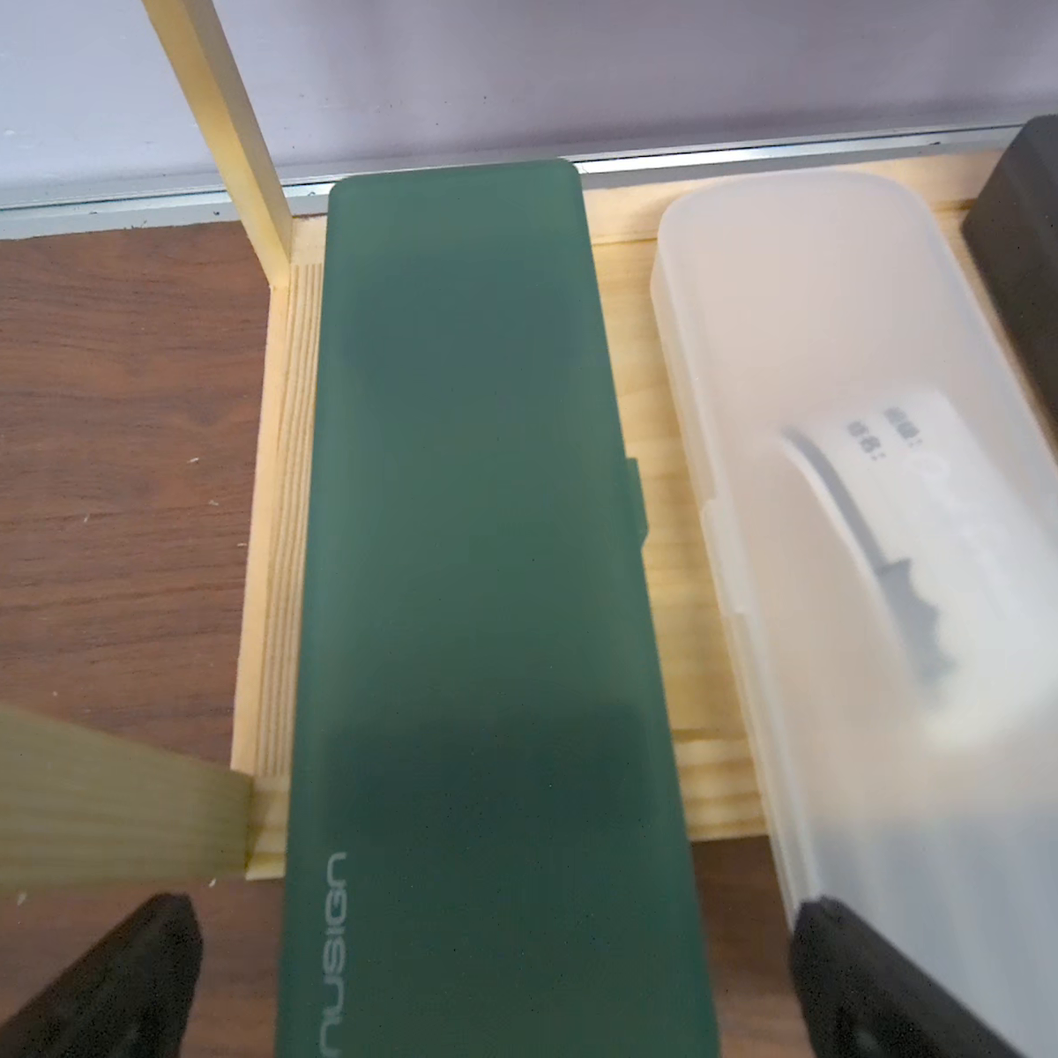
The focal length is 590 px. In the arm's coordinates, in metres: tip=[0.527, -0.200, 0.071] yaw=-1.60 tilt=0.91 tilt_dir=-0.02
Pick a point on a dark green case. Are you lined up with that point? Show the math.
Dark green case: at (494, 927)
Where the gripper would land, going straight down: (498, 901)
Offset right in the picture ≈ -0.001 m
Offset up in the picture ≈ -0.003 m
Picture right, in the arm's axes = (cos(yaw), sin(yaw)) = (cos(-1.60), sin(-1.60)) = (-0.029, -1.000)
Picture up, in the arm's axes = (-sin(yaw), cos(yaw)) = (1.000, -0.029)
Move = offset right × picture right + offset up × picture up = -0.001 × (-0.029, -1.000) + (-0.003) × (1.000, -0.029) = (-0.003, 0.001) m
Goal = tip + move = (0.527, -0.200) + (-0.003, 0.001) = (0.524, -0.199) m
Length of the move = √((-0.003)² + 0.001²) = 0.003 m
Lined up (within 0.02 m)? 0.003 < 0.02, so yes
